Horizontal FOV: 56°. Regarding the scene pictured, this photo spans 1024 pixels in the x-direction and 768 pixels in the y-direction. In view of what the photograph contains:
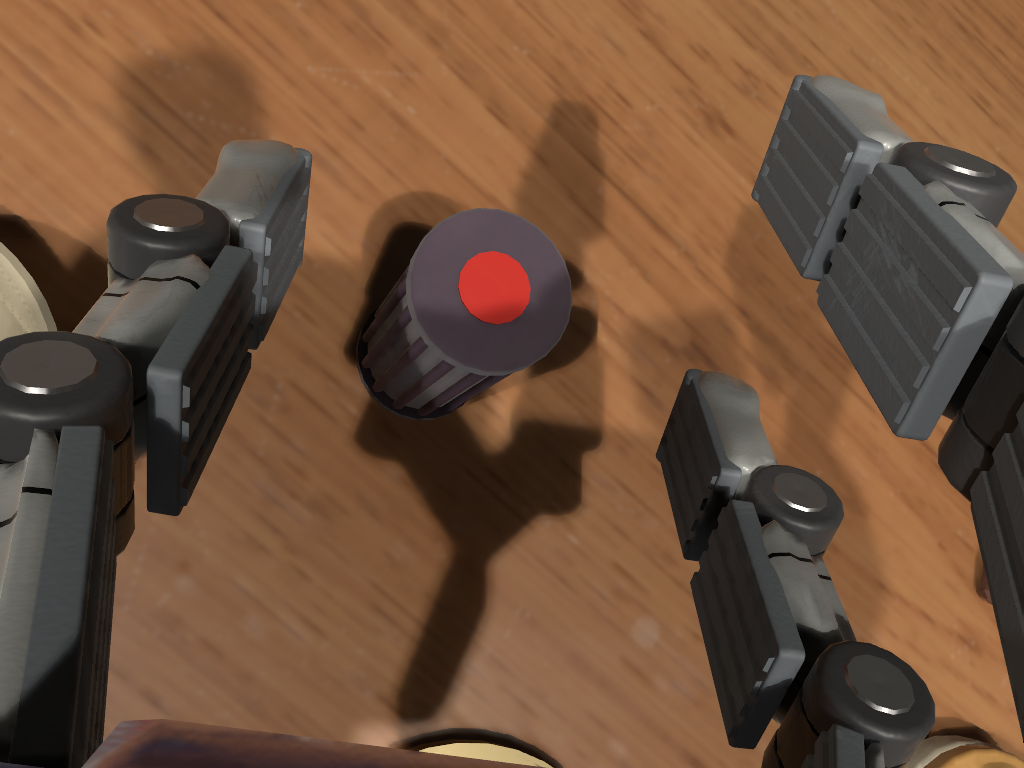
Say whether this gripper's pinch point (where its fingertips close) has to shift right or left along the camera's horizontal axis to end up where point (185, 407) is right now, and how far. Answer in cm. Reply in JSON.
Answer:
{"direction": "left", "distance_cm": 3.5}

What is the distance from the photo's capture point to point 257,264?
0.12m

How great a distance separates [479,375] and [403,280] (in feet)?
0.08

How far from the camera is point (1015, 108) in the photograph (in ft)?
1.05

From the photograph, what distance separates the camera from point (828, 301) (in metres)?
0.12

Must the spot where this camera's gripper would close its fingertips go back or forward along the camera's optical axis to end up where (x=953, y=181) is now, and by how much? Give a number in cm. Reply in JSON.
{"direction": "back", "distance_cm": 3.3}

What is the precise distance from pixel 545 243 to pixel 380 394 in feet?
0.22

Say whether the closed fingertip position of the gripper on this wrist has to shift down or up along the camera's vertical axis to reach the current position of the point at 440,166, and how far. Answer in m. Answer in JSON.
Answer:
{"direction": "up", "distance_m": 0.044}

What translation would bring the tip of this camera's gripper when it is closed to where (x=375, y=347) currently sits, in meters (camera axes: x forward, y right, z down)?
(0.068, -0.031, 0.005)

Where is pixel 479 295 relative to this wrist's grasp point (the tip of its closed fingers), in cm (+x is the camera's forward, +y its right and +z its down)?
(3.2, -0.7, -0.4)

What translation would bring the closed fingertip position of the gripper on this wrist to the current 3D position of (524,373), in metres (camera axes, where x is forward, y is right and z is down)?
(0.103, 0.002, 0.010)

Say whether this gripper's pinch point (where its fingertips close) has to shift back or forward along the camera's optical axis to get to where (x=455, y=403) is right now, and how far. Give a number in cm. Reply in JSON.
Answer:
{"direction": "forward", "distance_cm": 8.0}

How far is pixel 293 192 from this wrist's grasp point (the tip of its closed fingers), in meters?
0.04

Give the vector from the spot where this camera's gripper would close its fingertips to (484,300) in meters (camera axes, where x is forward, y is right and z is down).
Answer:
(0.032, -0.006, -0.003)

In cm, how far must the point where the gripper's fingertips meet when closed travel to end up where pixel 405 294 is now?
5.0

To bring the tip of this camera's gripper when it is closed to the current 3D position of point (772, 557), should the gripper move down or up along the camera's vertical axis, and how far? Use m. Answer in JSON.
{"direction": "down", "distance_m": 0.037}

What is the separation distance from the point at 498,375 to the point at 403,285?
0.03 meters

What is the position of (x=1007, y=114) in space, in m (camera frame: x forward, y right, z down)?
(0.318, 0.163, -0.089)

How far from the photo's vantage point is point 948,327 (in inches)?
3.74

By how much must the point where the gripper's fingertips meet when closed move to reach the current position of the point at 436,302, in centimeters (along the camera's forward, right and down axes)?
(3.0, -1.5, -0.2)
